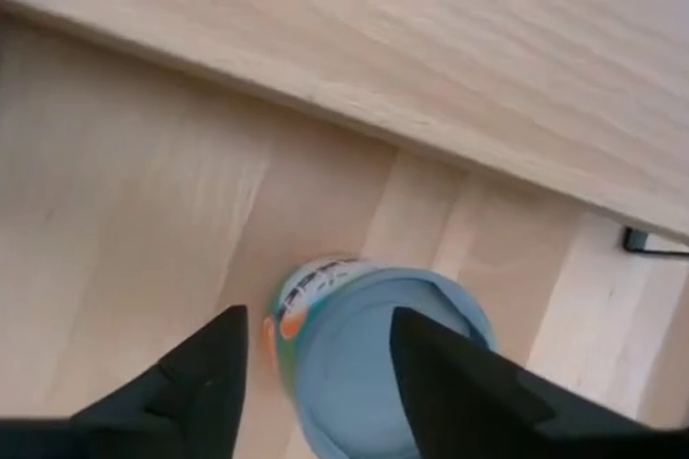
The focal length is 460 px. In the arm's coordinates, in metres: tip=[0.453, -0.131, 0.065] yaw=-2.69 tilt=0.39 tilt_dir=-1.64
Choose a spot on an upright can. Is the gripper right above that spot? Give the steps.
Upright can: at (366, 367)
Where the gripper would land: (295, 315)
Gap right in the picture ≈ 0.022 m
Gap up in the picture ≈ -0.015 m
Picture right, in the arm's axes = (cos(yaw), sin(yaw)) = (cos(-2.69), sin(-2.69)) = (-0.900, -0.436)
Picture up, in the arm's axes = (-sin(yaw), cos(yaw)) = (0.436, -0.900)
Move = gap right · picture right + gap up · picture up = 0.022 · (-0.900, -0.436) + (-0.015) · (0.436, -0.900) = (-0.026, 0.004) m
Target = tip + move = (0.453, -0.131) + (-0.026, 0.004) = (0.427, -0.127) m
Distance to move = √((-0.026)² + 0.004²) = 0.026 m
Lined up (within 0.02 m)? 0.026 ≥ 0.02, so no
